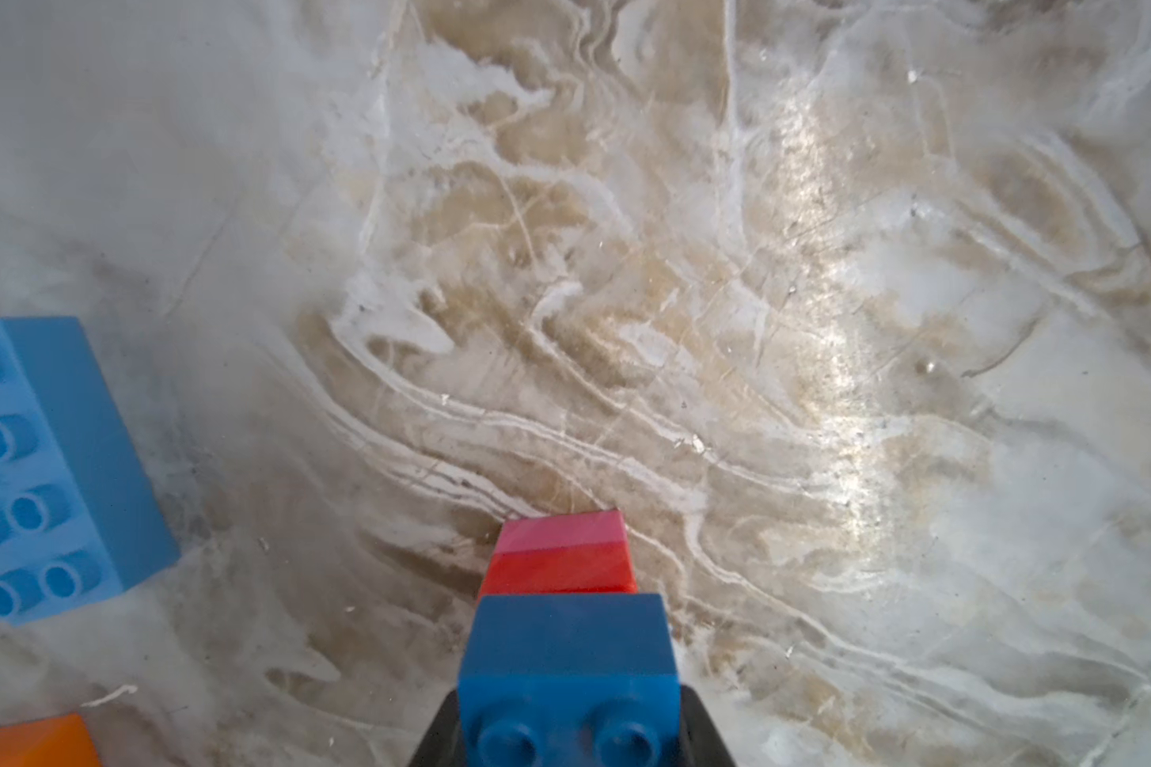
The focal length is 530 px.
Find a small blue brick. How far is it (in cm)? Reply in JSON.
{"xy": [568, 661], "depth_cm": 7.8}
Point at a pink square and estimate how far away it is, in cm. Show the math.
Location: (564, 529)
Edges: (491, 557), (628, 551)
Apparent size = √((628 - 491)² + (557 - 551)²) = 137 px
Actual size ≈ 3.1 cm
Depth = focal length × actual size / apparent size = 530 × 3.1 / 137 = 12.0 cm
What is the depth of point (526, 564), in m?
0.115
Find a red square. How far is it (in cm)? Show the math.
Location: (557, 575)
Edges: (491, 557), (629, 551)
Apparent size = √((629 - 491)² + (557 - 551)²) = 138 px
Actual size ≈ 3.1 cm
Depth = focal length × actual size / apparent size = 530 × 3.1 / 138 = 11.9 cm
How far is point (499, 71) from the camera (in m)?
0.122
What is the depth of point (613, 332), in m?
0.133
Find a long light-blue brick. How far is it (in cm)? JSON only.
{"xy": [20, 466], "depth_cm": 12.4}
